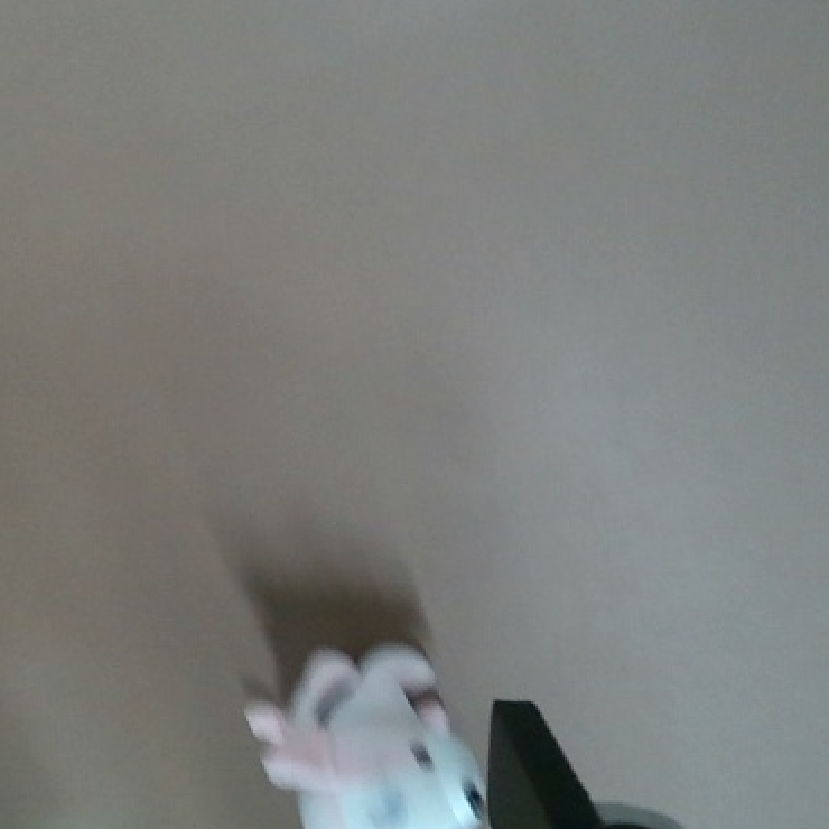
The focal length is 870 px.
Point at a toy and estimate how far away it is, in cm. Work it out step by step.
Pixel: (375, 762)
Edge pixels: (303, 824), (468, 748)
Apparent span = √((468 - 303)² + (824 - 748)²) = 182 px
Physical span ≈ 11.3 cm
Distance from the camera = focal length · physical span / apparent span = 870 · 11.3 / 182 = 54.0 cm
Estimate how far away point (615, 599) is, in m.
0.619
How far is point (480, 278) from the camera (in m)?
0.548
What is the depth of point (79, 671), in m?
0.711
